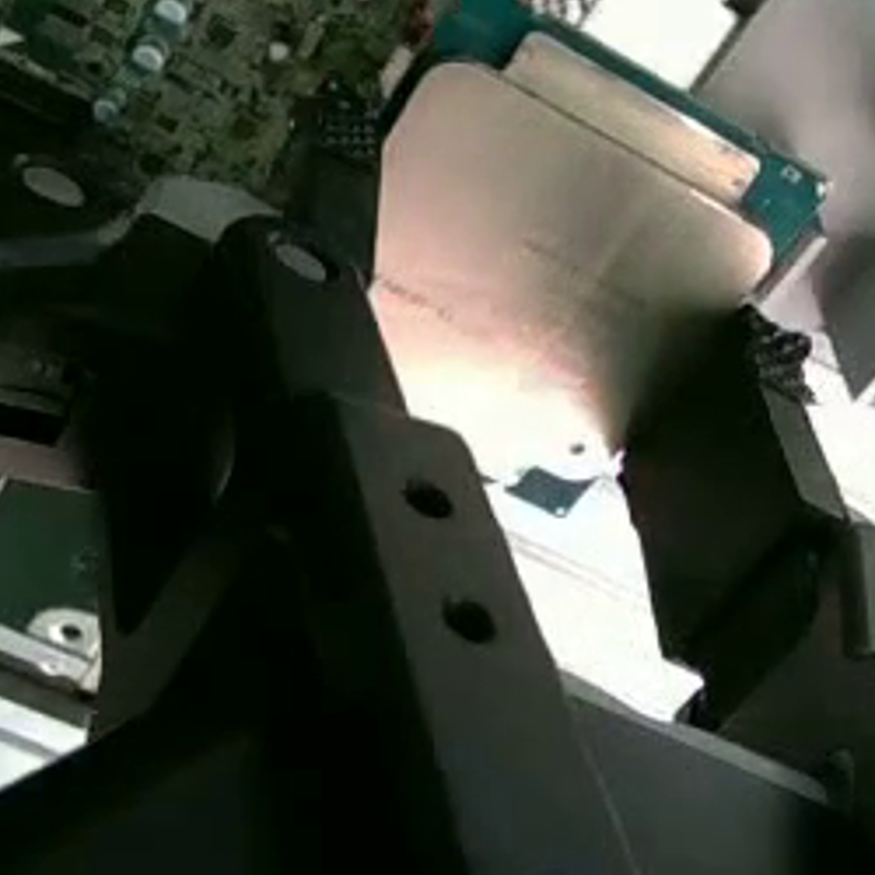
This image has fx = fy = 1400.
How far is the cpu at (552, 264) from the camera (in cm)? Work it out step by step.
Real size ≈ 4.0 cm
Opposite edges: (378, 161), (691, 347)
Size in pixels = √((691 − 378)² + (347 − 161)²) = 364 px
Depth = focal length × real size / size in pixels = 1400 × 4.0 / 364 = 15.4 cm
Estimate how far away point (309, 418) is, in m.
0.090
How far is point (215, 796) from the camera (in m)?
0.070
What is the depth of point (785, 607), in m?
0.125
